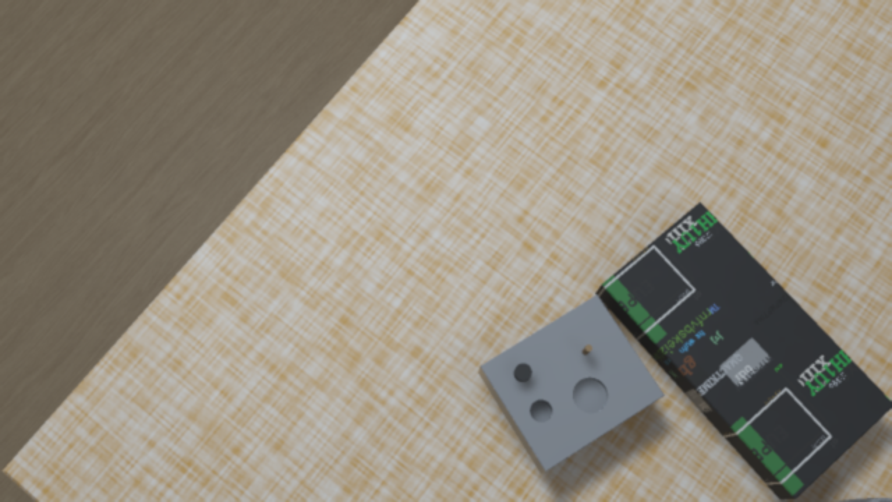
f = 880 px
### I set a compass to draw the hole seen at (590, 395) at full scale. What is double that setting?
Approximately 21 millimetres

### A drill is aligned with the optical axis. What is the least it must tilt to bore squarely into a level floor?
Approximately 16°

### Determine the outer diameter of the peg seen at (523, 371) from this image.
Approximately 10 millimetres

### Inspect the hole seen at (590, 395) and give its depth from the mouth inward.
Approximately 6 millimetres

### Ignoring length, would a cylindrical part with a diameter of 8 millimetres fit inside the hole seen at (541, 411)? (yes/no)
Yes

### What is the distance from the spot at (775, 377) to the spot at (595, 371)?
Approximately 106 millimetres

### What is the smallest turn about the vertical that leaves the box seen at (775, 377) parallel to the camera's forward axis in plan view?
Approximately 40°

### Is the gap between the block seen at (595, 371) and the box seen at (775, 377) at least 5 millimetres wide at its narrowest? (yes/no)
Yes

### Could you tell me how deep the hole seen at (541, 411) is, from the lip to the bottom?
Approximately 9 millimetres

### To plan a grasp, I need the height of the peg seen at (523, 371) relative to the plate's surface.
Approximately 7 millimetres

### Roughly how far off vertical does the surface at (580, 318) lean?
Approximately 90°

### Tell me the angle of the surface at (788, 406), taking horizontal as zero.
Approximately 0°

